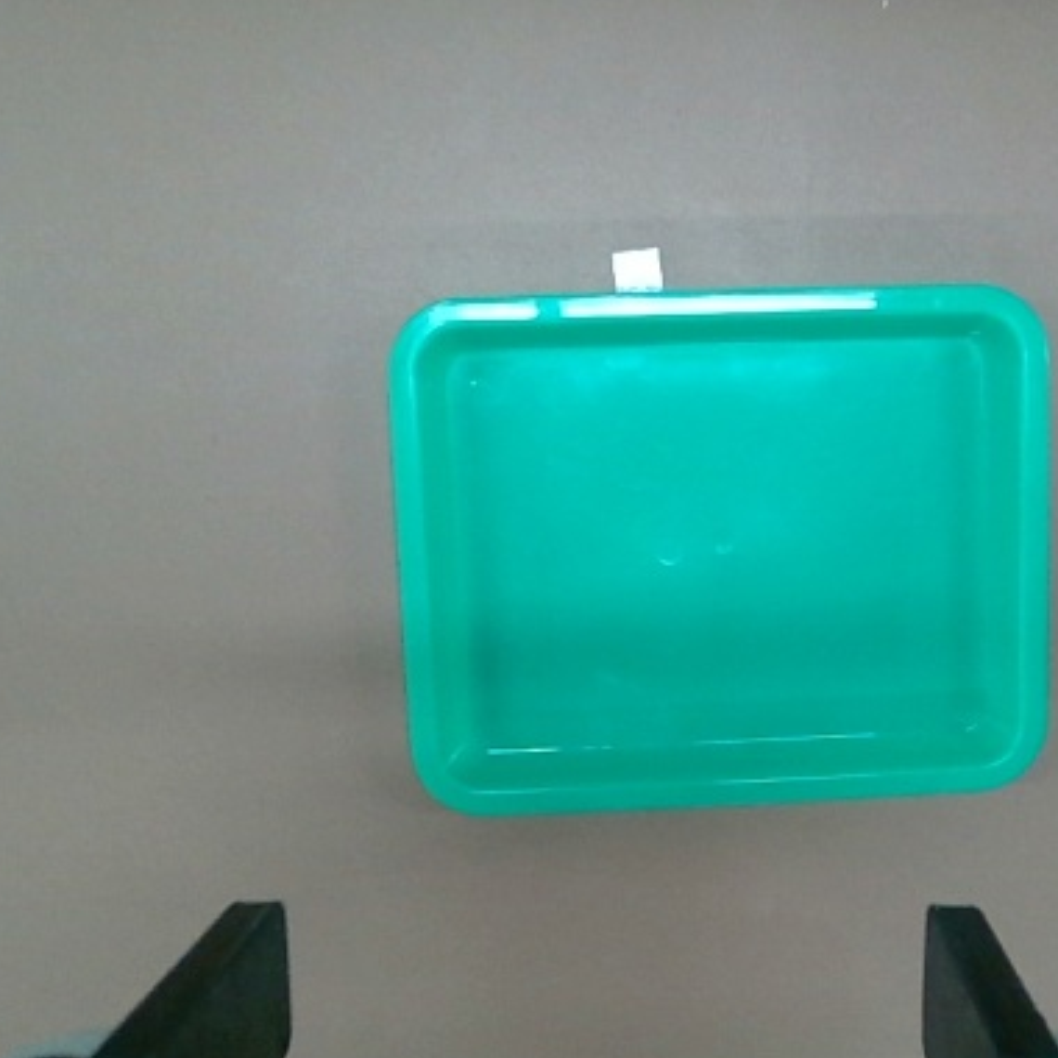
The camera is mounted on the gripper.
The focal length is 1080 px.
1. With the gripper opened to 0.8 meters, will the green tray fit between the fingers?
Yes
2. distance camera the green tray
0.577 meters
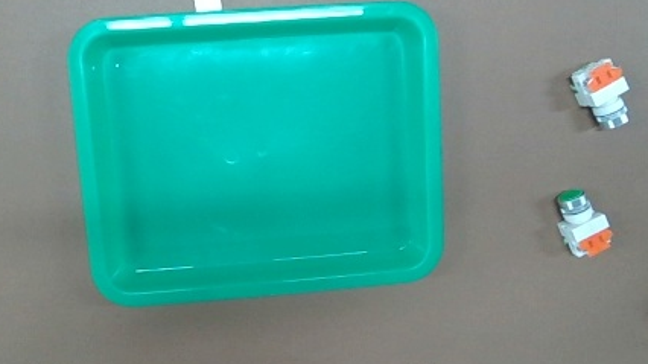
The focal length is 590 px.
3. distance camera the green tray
0.565 meters
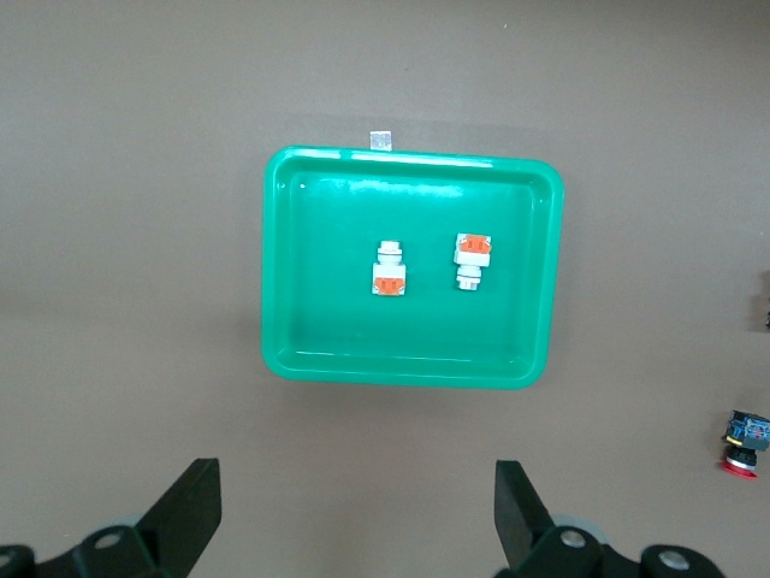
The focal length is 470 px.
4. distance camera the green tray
0.539 meters
